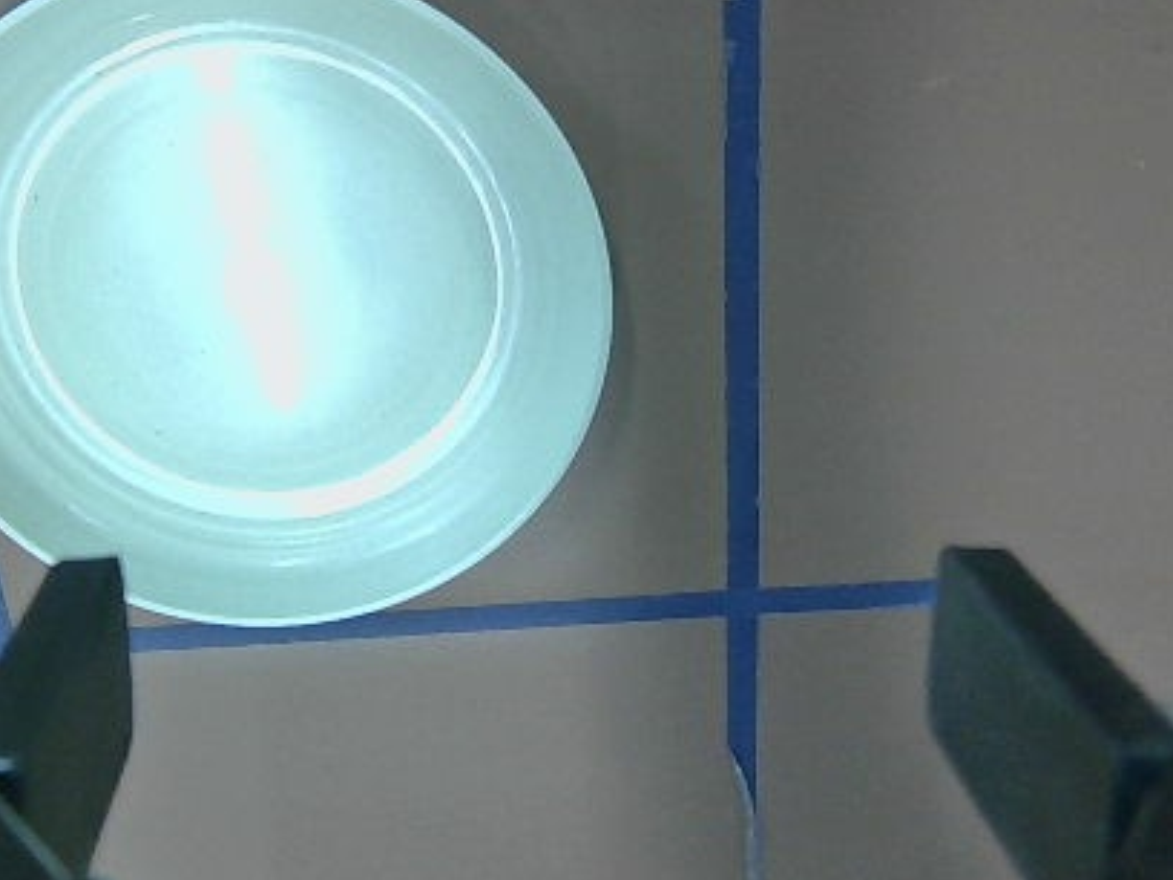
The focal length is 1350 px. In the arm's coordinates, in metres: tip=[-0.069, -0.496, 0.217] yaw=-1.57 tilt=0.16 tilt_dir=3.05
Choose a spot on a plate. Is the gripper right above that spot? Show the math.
Plate: at (245, 283)
Going straight down, the gripper lands at: (502, 130)
Gap right in the image: about -0.072 m
Gap up in the image: about -0.047 m
Image right, in the arm's axes = (cos(yaw), sin(yaw)) = (cos(-1.57), sin(-1.57)) = (0.001, -1.000)
Image up, in the arm's axes = (-sin(yaw), cos(yaw)) = (1.000, 0.001)
Move = gap right * image right + gap up * image up = -0.072 * (0.001, -1.000) + (-0.047) * (1.000, 0.001) = (-0.047, 0.072) m
Target = tip + move = (-0.069, -0.496) + (-0.047, 0.072) = (-0.116, -0.424) m
Distance to move = sqrt((-0.047)^2 + 0.072^2) = 0.086 m
Lined up (within 0.02 m)? 0.086 >= 0.02, so no
